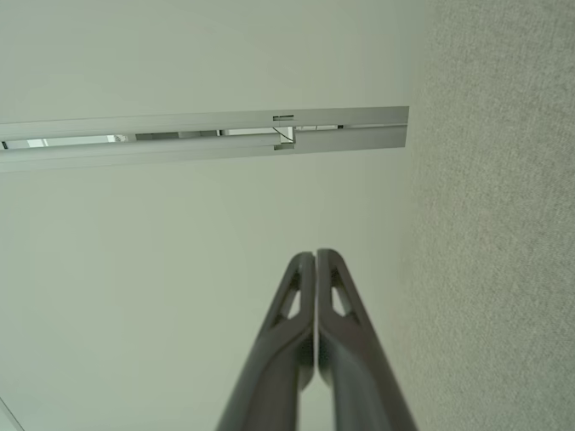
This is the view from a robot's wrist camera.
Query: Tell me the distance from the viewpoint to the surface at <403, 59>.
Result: Depth: 0.676 metres.
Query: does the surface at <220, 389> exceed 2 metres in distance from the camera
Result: no
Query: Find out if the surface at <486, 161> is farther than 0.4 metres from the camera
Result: no
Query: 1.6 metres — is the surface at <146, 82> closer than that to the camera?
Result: yes
